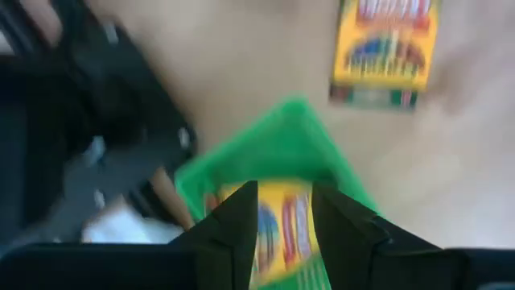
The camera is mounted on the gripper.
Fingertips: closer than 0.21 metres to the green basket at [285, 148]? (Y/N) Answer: Y.
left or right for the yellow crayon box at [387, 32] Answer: right
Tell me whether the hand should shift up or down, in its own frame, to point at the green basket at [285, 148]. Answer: down
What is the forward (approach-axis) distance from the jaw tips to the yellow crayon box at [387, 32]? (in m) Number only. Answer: 0.119
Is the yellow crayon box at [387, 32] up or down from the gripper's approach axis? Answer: up
